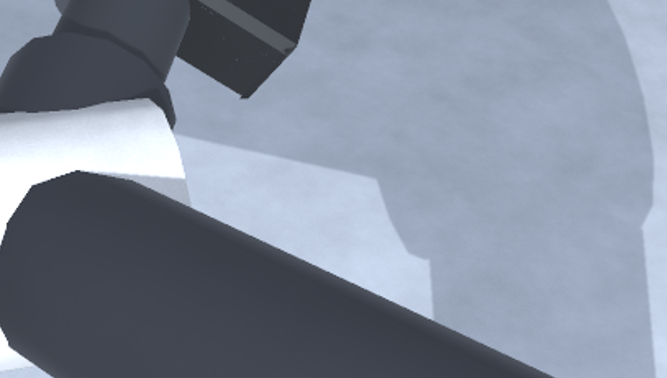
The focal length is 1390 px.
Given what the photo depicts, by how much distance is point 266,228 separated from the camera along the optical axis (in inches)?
34.44

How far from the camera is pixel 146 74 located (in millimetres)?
493

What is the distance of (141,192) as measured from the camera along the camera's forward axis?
42.5 centimetres

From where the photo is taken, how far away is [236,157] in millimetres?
922

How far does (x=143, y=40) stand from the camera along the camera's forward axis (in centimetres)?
51.3

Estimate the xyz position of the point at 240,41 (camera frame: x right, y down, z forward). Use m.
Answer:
(-0.038, -0.060, 0.564)

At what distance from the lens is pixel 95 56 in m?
0.484

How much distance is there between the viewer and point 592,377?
82.2 centimetres

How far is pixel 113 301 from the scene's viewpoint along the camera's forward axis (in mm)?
382

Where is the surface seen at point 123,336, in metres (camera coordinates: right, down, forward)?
(-0.057, 0.040, 0.376)

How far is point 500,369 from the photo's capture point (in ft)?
1.062
